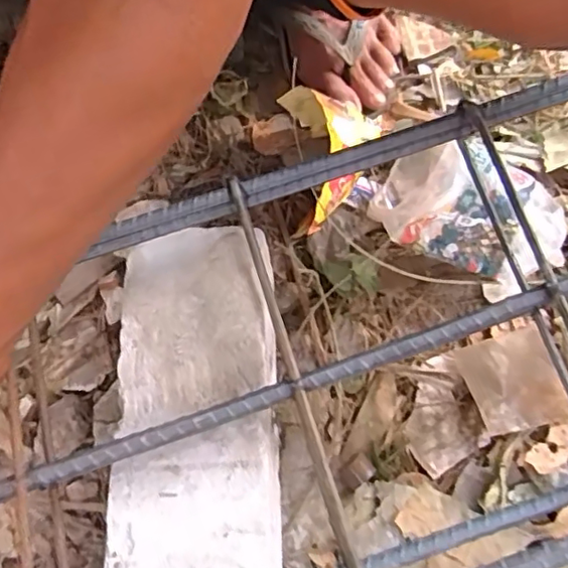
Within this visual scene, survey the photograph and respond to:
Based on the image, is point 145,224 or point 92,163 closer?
point 92,163

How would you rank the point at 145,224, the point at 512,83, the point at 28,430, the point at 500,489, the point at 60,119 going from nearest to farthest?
the point at 60,119 → the point at 145,224 → the point at 500,489 → the point at 28,430 → the point at 512,83

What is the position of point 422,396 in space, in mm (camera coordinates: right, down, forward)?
(107, 84, 480)

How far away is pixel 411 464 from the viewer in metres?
0.467

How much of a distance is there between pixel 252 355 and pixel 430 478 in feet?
0.558

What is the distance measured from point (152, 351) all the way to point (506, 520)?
23.4 centimetres

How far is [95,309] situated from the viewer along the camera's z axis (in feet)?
1.728

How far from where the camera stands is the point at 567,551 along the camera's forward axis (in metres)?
0.277

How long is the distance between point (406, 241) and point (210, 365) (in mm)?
195

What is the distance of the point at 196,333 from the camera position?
409mm

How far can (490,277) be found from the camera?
47.5cm

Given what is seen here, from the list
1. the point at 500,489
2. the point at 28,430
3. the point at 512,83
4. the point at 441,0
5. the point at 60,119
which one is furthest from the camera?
the point at 512,83

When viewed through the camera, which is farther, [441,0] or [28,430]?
[28,430]

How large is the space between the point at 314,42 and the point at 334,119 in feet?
0.327

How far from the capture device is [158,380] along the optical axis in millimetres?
403

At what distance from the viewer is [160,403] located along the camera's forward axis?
0.399m

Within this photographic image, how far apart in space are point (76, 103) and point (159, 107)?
3.4 centimetres

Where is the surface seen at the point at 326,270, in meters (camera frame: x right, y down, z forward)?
(0.036, -0.014, 0.509)

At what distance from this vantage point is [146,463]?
38.9 cm

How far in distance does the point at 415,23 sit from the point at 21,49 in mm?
442

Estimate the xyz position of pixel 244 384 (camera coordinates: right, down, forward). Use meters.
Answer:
(-0.026, 0.062, 0.397)

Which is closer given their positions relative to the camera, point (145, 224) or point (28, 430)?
point (145, 224)

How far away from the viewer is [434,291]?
1.693 ft
